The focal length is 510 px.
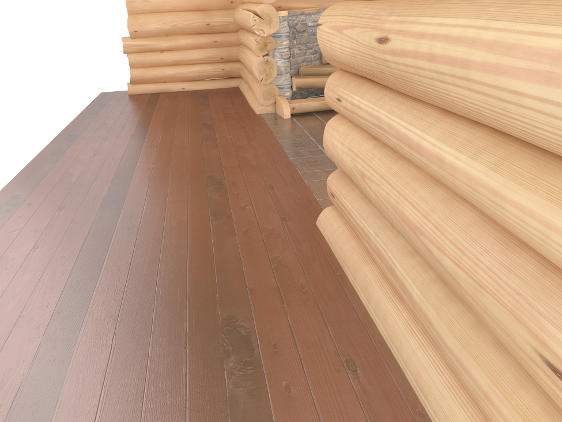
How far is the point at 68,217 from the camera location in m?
4.45

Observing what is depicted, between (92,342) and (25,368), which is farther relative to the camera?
(92,342)

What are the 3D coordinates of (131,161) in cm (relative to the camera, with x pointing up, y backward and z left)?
(58, -600, 175)

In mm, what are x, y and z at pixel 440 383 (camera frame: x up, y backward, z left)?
(-727, -2162, -675)

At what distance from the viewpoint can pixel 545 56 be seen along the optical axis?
1.31 meters

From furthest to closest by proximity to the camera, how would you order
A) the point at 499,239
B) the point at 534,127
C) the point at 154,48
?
the point at 154,48
the point at 499,239
the point at 534,127

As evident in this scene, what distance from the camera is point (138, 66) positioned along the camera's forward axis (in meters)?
10.5

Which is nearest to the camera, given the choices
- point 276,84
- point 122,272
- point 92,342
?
point 92,342

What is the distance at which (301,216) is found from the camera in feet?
13.8

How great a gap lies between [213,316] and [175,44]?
8707 mm

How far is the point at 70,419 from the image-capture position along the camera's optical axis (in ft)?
7.32

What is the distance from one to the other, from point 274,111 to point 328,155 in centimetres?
465

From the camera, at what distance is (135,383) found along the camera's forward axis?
243 centimetres

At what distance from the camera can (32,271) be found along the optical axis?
355cm

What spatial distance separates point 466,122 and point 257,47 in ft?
20.6

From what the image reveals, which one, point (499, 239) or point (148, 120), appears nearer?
point (499, 239)

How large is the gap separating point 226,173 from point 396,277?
3.10 m

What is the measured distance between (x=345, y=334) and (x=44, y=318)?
1750 millimetres

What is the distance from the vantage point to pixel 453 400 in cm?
206

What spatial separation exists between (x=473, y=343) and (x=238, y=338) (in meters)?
1.24

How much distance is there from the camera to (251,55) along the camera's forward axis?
8.51m

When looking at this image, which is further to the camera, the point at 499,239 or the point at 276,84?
the point at 276,84

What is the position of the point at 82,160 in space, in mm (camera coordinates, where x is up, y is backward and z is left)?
(602, -6129, 2388)
